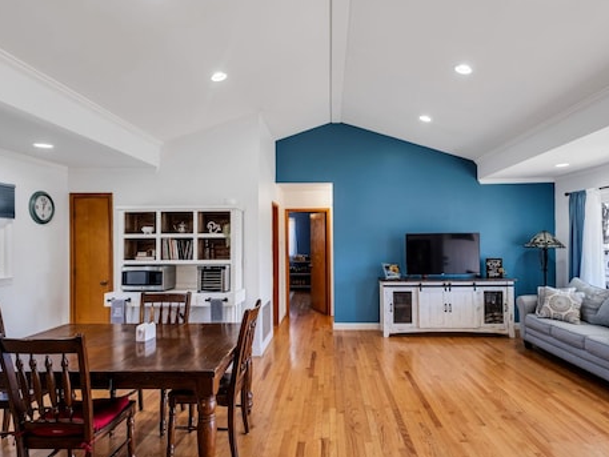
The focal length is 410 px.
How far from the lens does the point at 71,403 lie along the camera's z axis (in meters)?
2.04

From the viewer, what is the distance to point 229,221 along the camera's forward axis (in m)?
4.91

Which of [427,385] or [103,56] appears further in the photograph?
[427,385]

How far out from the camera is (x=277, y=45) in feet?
12.1

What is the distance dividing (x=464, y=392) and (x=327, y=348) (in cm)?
199

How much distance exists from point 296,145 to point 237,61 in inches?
111

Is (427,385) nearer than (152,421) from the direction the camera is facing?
No

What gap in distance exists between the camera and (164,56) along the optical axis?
10.7 feet

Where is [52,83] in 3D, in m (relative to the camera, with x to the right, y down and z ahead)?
(-1.86, -1.07, 3.13)

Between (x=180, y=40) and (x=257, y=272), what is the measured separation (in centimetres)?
278

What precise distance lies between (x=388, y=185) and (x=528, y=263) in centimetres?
241

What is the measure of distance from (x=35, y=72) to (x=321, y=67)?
2.57 metres

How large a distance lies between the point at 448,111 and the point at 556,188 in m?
2.66

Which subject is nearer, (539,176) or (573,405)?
(573,405)

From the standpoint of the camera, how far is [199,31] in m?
3.08

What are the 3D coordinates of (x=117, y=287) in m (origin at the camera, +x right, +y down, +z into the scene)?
(-2.13, 0.67, 4.77)

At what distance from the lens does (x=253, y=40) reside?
3455 millimetres

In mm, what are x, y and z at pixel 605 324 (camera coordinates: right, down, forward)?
(3199, 1020, 4300)

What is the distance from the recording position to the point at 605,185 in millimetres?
5085

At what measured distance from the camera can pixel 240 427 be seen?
307cm

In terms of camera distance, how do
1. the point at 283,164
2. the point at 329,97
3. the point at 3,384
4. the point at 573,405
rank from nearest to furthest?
the point at 3,384
the point at 573,405
the point at 329,97
the point at 283,164

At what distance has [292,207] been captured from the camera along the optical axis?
7.70m

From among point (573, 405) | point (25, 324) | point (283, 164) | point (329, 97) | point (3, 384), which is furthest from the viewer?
point (283, 164)
